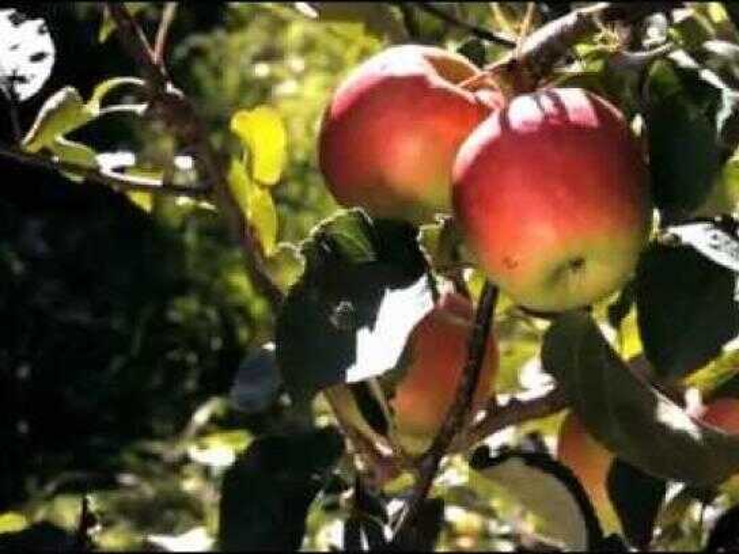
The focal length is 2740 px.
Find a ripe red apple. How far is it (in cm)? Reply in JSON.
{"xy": [553, 197], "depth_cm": 98.0}
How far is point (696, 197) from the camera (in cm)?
96.4
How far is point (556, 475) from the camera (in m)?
1.09
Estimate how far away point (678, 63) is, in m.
1.00
